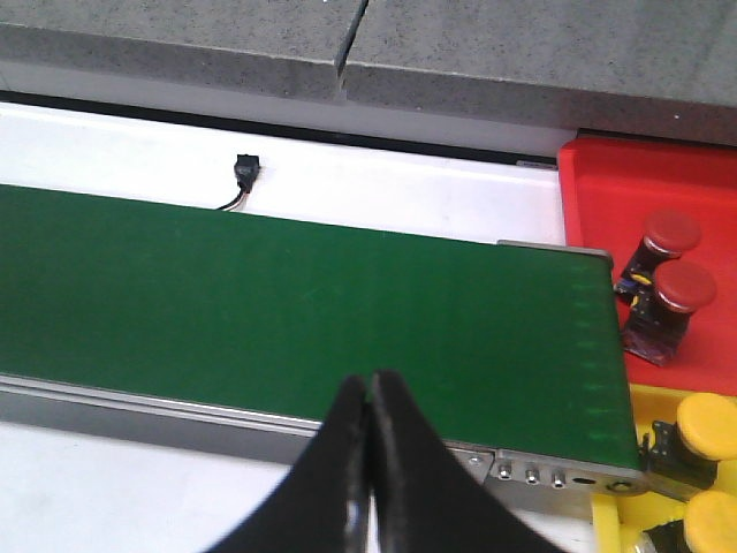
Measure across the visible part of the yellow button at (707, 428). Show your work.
True size ≈ 3.6 cm
Opposite edges: (707, 393), (707, 457)
Size in pixels = 457 - 393 = 64 px
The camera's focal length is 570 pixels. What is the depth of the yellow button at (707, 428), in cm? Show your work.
Depth = focal length · true size / size in pixels = 570 · 3.6 / 64 = 32.1 cm
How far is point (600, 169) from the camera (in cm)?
53.3
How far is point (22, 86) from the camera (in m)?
0.595
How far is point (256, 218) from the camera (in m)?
0.409
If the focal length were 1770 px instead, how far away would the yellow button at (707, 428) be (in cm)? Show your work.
Depth = focal length · true size / size in pixels = 1770 · 3.6 / 64 = 99.6 cm
